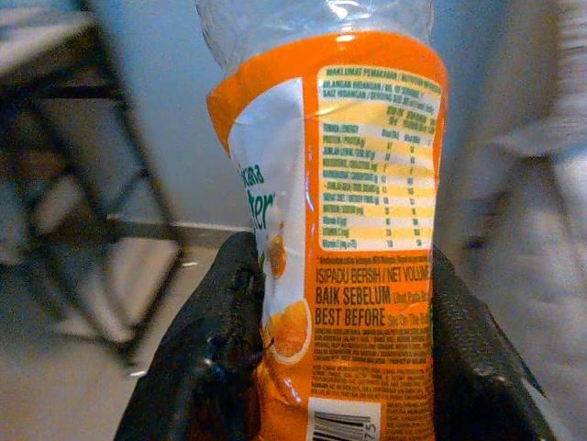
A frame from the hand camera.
Input: Is the spot at pixel (278, 101) at less than 1 in from the camera?
Output: no
Input: Is the spot at pixel (404, 304) at less than 4 in from the camera?
Output: yes
Input: Is the spot at pixel (92, 401) at less than 20 in from the camera?
Output: no
Input: Is the spot at pixel (326, 251) at less than 1 in from the camera?
Output: no
Input: Is the spot at pixel (277, 229) at less than 3.4 in from the camera?
Output: yes
